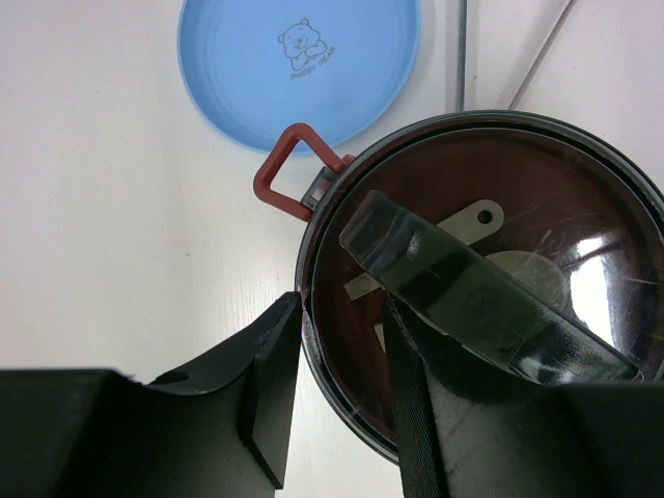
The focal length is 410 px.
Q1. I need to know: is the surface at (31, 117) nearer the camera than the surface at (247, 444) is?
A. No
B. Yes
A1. A

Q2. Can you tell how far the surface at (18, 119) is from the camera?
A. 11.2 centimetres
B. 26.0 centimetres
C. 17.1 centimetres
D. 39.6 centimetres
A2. D

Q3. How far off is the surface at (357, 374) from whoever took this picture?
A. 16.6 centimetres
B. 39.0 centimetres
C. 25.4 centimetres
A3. A

